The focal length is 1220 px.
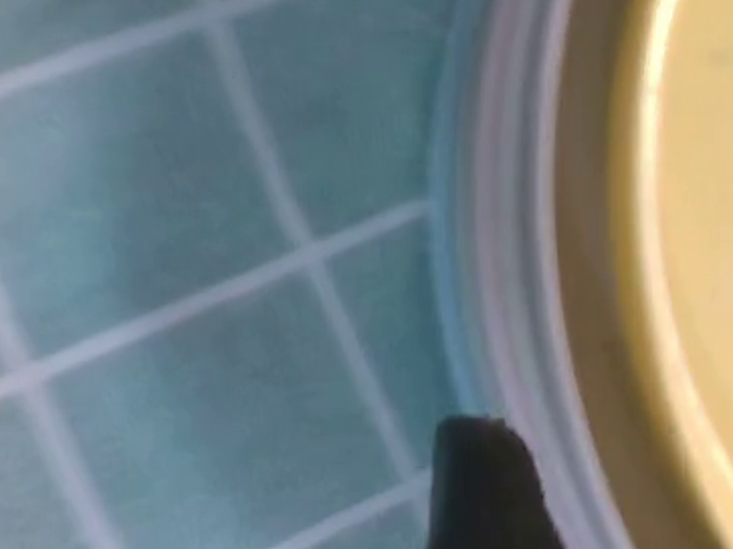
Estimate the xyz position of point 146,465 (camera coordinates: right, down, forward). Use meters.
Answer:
(-0.032, 0.027, 0.174)

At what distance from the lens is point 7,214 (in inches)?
6.61

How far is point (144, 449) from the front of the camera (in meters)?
0.174

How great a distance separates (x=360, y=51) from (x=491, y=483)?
0.339ft

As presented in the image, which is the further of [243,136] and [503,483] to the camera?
[243,136]

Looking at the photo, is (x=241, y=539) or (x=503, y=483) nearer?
(x=503, y=483)

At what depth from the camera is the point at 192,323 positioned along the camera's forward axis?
17.6 centimetres

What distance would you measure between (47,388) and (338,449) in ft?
0.144

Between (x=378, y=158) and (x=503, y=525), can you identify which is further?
(x=378, y=158)

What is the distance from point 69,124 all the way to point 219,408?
46mm

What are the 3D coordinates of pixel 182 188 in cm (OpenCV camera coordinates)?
(-2.7, -1.3, 17.7)

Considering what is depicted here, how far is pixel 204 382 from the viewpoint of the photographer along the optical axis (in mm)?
177

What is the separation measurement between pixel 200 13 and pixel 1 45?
0.029m

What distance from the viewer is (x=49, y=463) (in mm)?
170

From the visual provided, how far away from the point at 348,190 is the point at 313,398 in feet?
0.105

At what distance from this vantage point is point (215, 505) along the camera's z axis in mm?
178

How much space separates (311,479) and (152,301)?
0.117ft

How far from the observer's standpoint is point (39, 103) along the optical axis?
0.171 m

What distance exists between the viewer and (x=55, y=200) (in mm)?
170

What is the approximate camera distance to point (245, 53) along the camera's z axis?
0.593 feet

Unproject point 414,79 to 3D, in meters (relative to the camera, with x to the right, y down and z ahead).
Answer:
(0.008, -0.031, 0.194)
